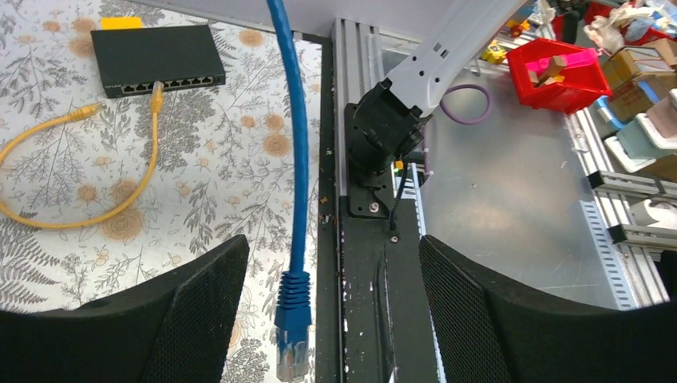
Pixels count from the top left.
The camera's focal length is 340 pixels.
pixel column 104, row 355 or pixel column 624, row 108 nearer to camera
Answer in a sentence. Pretty sure it's pixel column 104, row 355.
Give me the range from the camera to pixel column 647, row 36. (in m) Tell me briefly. Maybe 2.529 m.
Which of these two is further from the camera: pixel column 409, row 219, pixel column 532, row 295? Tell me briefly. Farther: pixel column 409, row 219
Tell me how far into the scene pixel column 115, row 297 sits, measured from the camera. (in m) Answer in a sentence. Pixel column 115, row 297 sits about 0.078 m away.
